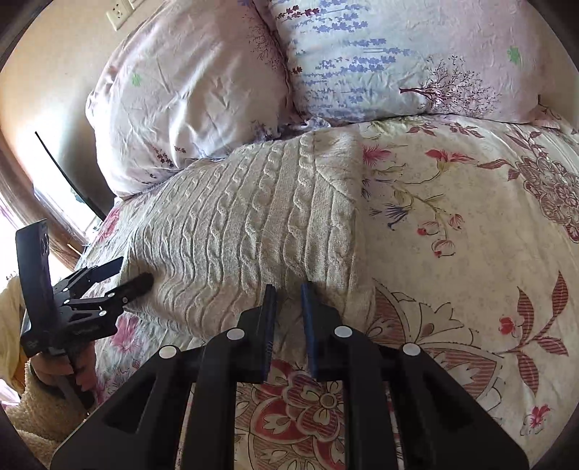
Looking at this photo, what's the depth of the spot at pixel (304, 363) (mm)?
116 millimetres
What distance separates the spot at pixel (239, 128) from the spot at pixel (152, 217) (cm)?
16.4 centimetres
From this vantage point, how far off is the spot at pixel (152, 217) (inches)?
7.5 inches
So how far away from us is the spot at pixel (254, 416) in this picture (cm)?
10.2 centimetres
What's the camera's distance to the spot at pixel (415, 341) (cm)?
10.0 centimetres
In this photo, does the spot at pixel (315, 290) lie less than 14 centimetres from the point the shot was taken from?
yes
